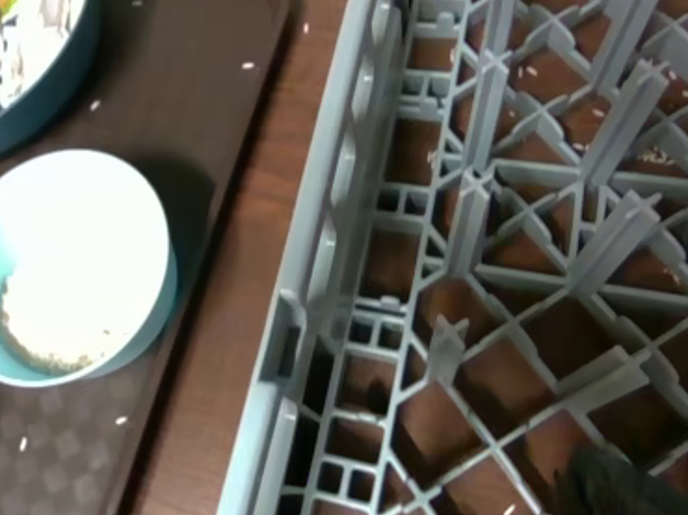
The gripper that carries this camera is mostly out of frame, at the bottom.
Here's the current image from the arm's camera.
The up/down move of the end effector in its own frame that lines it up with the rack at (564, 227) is 2 cm down.
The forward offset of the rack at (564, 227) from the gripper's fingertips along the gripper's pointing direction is 19 cm.
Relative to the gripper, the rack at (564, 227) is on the right.
